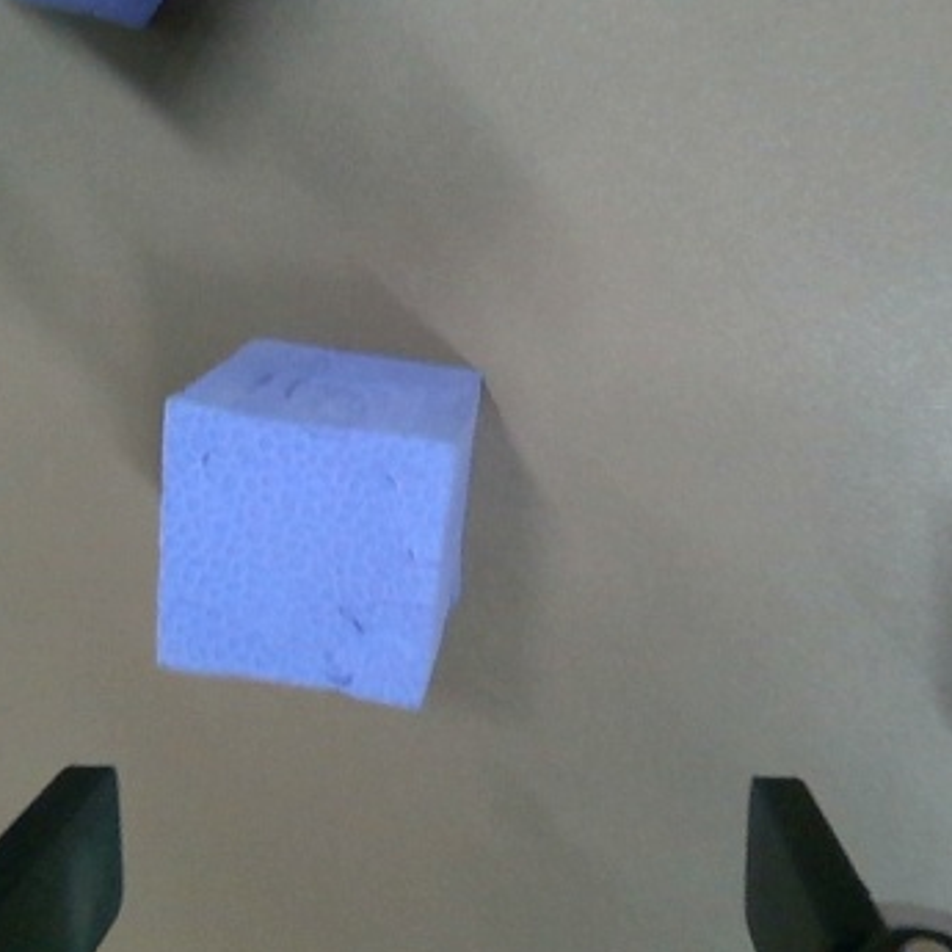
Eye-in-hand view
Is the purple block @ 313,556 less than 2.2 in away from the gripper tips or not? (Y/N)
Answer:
N
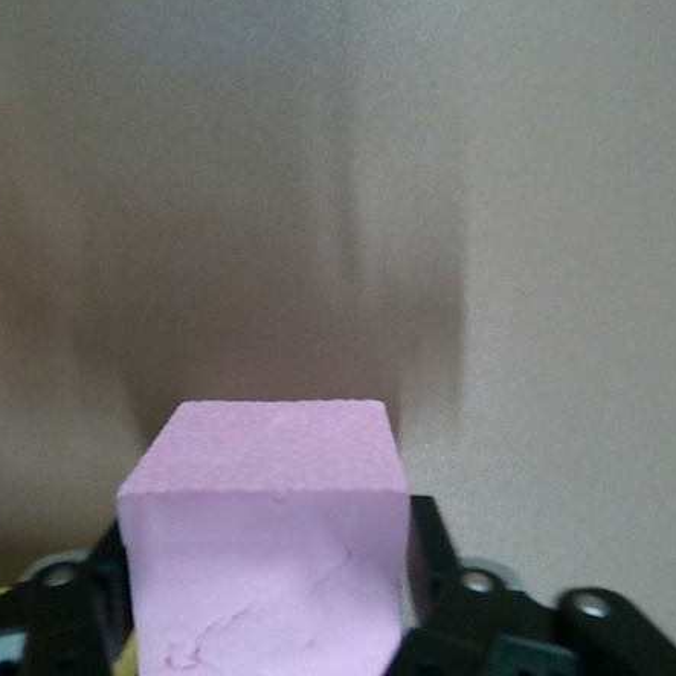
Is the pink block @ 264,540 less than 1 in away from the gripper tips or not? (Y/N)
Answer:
N
